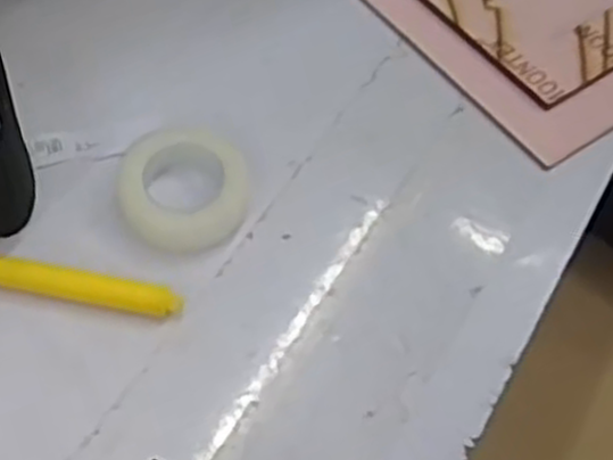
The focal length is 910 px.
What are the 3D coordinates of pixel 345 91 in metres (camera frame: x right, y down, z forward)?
(0.015, -0.059, 0.388)

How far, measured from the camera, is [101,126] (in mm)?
361

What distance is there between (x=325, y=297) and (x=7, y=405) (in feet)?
0.385

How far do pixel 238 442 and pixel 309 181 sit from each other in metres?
0.109

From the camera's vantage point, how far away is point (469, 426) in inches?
12.49

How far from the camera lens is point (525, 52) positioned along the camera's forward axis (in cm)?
40.1

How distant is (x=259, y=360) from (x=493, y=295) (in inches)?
3.54

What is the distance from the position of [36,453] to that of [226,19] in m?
0.205

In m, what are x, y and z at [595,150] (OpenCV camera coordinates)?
(0.114, -0.032, 0.383)

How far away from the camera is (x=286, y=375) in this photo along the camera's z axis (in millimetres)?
316

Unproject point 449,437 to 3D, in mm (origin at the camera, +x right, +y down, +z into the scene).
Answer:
(46, 68, 314)

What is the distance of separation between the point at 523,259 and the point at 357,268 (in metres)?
0.063

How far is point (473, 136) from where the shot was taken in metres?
0.384

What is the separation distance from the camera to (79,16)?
0.389m

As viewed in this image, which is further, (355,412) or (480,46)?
(480,46)

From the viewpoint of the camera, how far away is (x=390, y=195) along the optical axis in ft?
1.196

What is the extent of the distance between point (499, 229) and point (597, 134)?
0.063 m

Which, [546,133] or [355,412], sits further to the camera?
[546,133]

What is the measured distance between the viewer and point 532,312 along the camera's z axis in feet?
1.122

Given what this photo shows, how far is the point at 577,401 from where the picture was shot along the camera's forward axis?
127.1 centimetres
